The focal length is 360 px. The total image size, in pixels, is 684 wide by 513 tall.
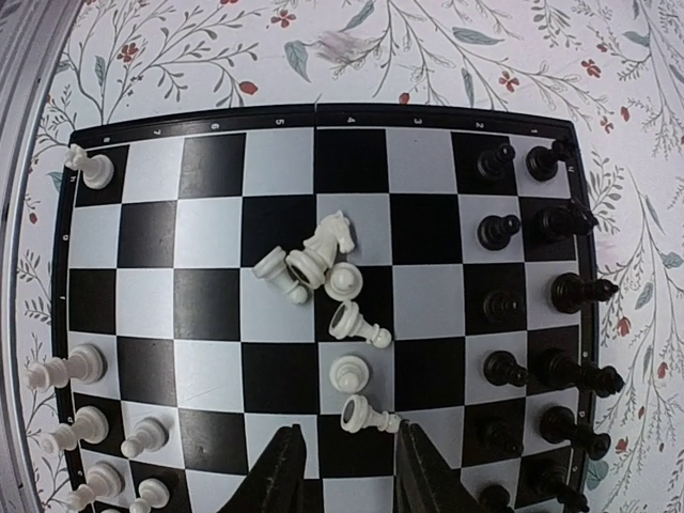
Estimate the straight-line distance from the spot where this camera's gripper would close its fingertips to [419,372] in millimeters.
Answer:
61

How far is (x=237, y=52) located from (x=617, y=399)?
0.302m

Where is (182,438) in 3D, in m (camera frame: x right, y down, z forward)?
(-0.073, 0.084, 0.139)

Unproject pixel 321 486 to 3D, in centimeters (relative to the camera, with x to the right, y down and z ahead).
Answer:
(-1.0, 10.3, 13.8)

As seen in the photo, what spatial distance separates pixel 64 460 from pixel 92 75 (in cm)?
24.2

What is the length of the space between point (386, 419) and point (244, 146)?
0.133m

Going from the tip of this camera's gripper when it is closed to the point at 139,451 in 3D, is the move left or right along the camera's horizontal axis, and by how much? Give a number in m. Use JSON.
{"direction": "left", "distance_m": 0.087}

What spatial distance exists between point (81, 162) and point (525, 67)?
0.249 meters

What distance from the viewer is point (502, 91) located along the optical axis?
18.3 cm

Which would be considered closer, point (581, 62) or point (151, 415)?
point (151, 415)

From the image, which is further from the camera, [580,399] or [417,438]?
[580,399]

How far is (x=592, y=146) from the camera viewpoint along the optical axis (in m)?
0.181

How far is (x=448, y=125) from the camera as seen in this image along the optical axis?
162 millimetres

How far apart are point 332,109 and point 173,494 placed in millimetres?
200

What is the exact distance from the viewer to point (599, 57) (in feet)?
0.630

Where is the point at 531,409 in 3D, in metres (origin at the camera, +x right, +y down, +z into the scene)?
(0.088, 0.073, 0.145)

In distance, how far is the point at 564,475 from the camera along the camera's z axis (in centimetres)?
13.3

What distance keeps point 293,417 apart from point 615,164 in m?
0.233

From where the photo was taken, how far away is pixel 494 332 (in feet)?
0.489

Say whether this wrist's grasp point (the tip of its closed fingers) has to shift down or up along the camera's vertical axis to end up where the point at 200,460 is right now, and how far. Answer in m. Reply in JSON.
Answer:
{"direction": "down", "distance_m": 0.041}

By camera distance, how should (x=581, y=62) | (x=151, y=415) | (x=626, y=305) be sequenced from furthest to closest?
1. (x=581, y=62)
2. (x=626, y=305)
3. (x=151, y=415)

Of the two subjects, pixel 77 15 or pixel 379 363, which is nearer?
pixel 379 363

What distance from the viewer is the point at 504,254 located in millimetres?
154

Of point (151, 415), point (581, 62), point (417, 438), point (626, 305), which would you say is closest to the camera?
point (417, 438)

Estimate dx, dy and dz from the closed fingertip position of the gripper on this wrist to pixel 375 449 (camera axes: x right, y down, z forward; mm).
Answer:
(12, 32, 48)

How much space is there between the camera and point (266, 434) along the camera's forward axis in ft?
0.463

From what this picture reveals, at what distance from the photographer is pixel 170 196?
154 mm
